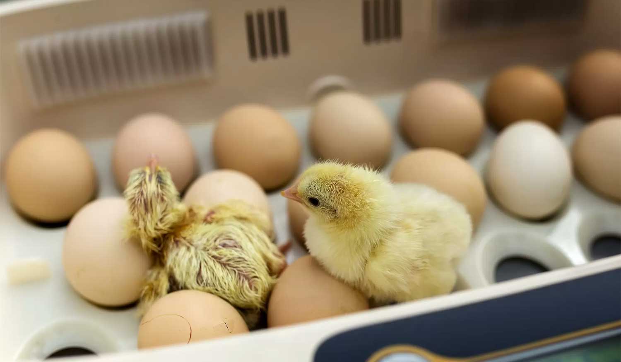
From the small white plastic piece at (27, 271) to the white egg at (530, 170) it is 262 mm.
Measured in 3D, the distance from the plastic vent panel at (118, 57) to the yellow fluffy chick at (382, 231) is 197 mm.
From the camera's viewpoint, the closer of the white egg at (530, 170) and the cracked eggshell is the cracked eggshell.
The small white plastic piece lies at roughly 451 mm from the camera.
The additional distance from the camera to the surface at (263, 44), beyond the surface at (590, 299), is 163 mm.
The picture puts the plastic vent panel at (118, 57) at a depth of 507 mm.
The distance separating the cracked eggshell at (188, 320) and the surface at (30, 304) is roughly 104 mm.
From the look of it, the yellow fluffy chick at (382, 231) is 406 mm from the camera.
